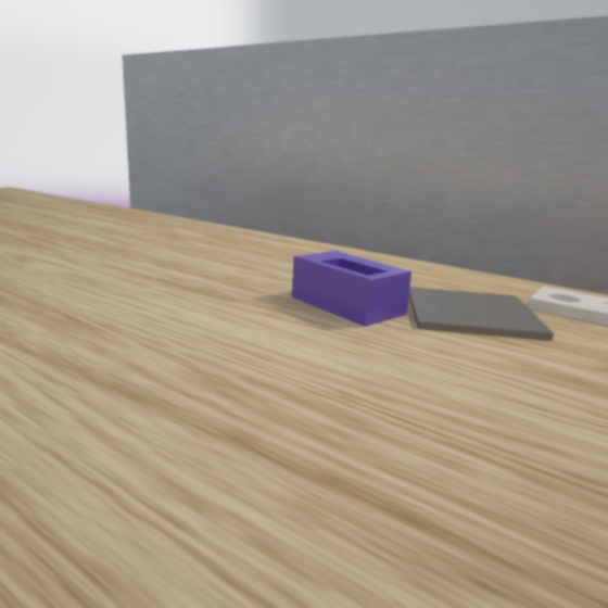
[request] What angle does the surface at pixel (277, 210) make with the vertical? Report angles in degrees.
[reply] 0
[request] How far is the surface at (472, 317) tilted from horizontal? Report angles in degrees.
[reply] 0
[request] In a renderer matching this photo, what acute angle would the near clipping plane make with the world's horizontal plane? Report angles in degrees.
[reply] 72
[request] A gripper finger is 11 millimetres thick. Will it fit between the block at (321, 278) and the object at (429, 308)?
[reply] no
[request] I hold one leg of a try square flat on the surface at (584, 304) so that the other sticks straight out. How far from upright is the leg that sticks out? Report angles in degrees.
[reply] 4
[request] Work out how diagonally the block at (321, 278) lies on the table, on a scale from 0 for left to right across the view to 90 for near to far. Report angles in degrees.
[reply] 49
